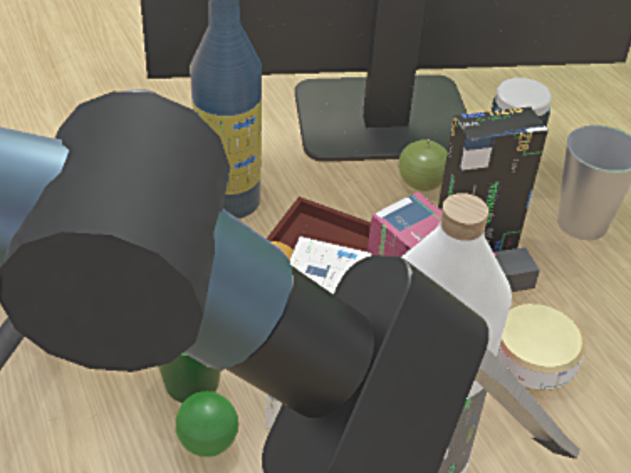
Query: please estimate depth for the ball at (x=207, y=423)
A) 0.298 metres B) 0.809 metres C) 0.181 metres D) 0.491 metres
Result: B)
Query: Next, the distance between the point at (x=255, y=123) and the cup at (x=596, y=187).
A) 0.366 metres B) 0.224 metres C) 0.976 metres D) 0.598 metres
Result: A)
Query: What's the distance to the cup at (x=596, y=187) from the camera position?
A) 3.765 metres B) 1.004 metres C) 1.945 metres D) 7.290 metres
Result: B)
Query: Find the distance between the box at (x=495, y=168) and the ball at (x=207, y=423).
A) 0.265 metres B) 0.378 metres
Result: B)
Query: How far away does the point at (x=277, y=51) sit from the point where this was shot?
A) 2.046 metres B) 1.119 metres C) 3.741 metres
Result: B)
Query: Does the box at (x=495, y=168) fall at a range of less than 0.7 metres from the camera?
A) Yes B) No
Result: B)
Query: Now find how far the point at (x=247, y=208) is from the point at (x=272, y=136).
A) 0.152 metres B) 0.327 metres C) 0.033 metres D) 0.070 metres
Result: A)
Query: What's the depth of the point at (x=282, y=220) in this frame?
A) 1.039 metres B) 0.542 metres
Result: A)
